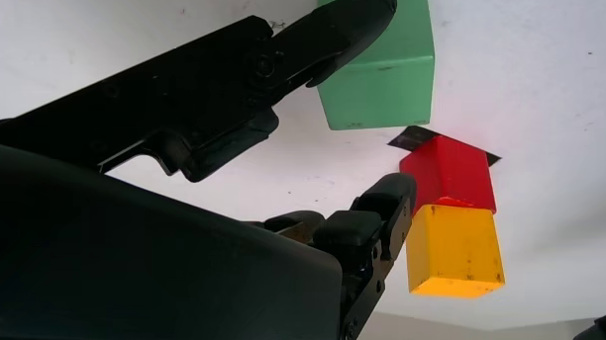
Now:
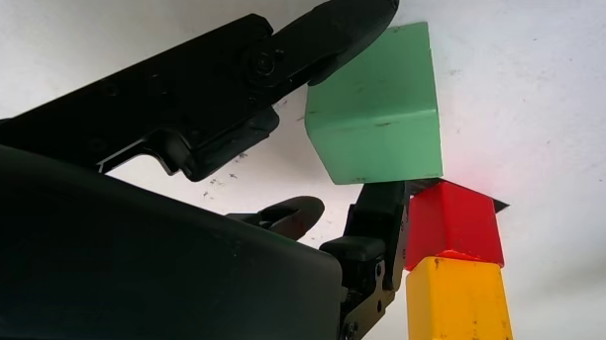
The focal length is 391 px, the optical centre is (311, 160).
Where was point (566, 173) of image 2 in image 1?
[554, 123]
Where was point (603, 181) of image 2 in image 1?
[589, 130]
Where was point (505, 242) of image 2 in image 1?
[497, 193]
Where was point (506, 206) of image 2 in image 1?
[498, 158]
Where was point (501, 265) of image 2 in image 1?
[493, 211]
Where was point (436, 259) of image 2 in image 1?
[432, 206]
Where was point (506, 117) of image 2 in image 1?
[496, 67]
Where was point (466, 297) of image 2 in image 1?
[461, 239]
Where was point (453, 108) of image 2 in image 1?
[445, 60]
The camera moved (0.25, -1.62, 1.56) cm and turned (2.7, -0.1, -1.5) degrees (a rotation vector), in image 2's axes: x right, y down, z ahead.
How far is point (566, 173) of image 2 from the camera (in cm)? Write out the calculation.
Match in image 1: (554, 123)
Lens distortion: small
Corrected for the turn = (554, 123) rotated by (-2.7, 0.1, 1.5) degrees = (555, 148)
Disparity in y = 148 - 173 = -25 px
Pixels from centre = 148 - 160 = -12 px
Depth = (focal length × move down - pixels from centre × move ahead) / disparity = (391 × (-1.62) - (-12) × 1.56) / (-25) = (-633.42 - (-18.72)) / (-25) = -614.7 / (-25) = 24.6 cm
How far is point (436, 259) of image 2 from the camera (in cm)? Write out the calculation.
Match in image 1: (432, 206)
Lens distortion: small
Corrected for the turn = (432, 206) rotated by (-2.7, 0.1, 1.5) degrees = (432, 228)
Disparity in y = 228 - 259 = -31 px
Pixels from centre = 228 - 160 = 68 px
Depth = (focal length × move down - pixels from centre × move ahead) / disparity = (391 × (-1.62) - 68 × 1.56) / (-31) = (-633.42 - 106.08) / (-31) = -739.5 / (-31) = 23.9 cm
